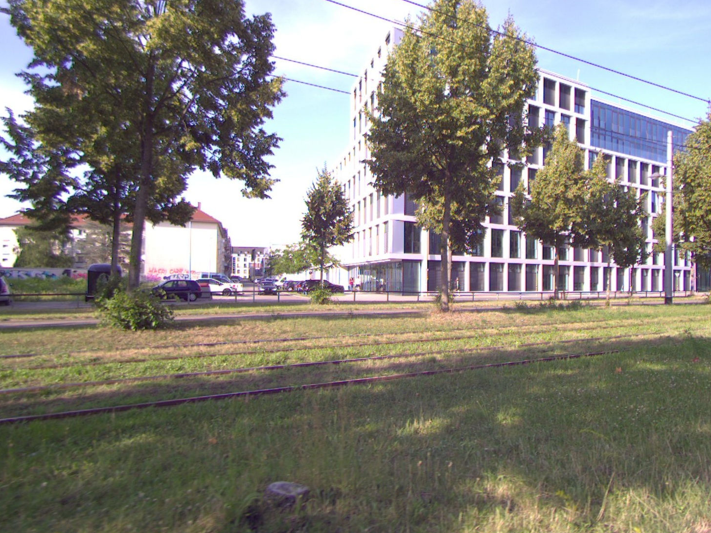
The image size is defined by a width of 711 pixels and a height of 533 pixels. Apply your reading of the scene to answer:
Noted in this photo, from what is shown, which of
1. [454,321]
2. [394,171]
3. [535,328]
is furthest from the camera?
[394,171]

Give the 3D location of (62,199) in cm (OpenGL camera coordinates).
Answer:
(-1302, 289, -2205)

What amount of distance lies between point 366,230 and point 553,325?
3853 centimetres

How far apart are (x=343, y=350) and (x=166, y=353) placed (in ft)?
10.3

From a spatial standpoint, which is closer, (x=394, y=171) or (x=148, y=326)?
(x=148, y=326)

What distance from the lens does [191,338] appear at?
10586mm

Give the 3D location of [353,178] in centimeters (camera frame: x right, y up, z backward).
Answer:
(-18, 1000, -5674)

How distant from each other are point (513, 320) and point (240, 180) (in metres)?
9.29

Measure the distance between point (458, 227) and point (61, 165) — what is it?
2294cm

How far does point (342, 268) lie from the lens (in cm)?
6707

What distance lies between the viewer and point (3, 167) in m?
20.0

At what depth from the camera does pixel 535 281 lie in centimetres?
5345

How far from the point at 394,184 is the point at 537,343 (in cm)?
879

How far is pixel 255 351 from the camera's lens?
8.60m

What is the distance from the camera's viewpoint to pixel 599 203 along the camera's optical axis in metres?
23.2

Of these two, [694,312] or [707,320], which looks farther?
[694,312]

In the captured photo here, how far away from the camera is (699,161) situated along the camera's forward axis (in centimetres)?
2788

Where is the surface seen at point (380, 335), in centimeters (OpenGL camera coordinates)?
(59, -151, -1087)

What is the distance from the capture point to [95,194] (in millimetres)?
21961

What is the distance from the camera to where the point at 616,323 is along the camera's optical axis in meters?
14.1

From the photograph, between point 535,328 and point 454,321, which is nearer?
point 535,328

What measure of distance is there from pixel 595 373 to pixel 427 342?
3768 mm

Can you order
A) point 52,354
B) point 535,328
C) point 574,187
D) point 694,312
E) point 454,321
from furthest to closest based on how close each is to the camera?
point 574,187 > point 694,312 > point 454,321 > point 535,328 > point 52,354
